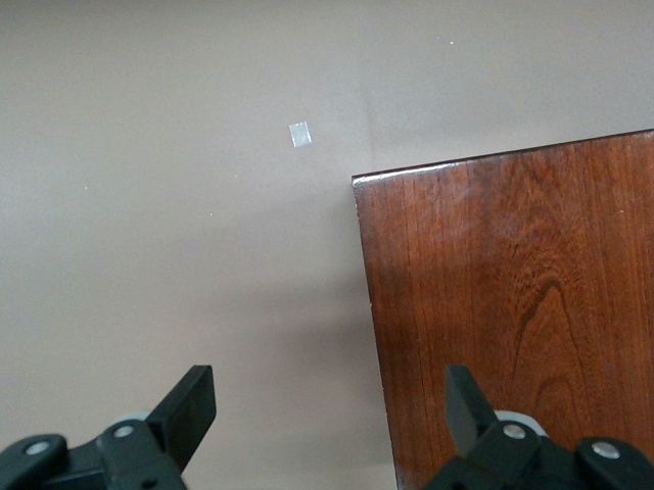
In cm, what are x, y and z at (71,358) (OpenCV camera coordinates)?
(-39.6, 16.7, 59.9)

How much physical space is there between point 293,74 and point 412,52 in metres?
0.159

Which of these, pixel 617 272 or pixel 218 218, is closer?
pixel 617 272

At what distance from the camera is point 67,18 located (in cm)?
53.4

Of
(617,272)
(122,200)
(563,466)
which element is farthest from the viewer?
(122,200)

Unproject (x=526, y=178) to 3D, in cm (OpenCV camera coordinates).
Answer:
(16.4, -6.0, 32.9)

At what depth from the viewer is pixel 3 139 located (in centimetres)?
56.0

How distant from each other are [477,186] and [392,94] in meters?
0.251

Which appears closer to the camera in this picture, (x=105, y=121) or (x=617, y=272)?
(x=617, y=272)

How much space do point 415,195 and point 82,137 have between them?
48.8 centimetres

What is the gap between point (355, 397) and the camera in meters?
0.583

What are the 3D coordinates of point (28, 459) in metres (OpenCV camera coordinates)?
(-0.074, 0.052, 0.096)

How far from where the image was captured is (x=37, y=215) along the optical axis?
572 millimetres

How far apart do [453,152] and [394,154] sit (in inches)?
3.08

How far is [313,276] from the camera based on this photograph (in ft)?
1.847

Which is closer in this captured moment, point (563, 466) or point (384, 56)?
point (563, 466)

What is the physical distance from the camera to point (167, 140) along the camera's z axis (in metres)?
0.548

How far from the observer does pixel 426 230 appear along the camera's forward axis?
33.9cm

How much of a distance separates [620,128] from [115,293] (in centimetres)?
73.7

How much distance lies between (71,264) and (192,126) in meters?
0.275

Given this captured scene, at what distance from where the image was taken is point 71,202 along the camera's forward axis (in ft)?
1.859

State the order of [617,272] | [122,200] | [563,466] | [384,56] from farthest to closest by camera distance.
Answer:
[122,200]
[384,56]
[617,272]
[563,466]

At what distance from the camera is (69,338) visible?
0.595m
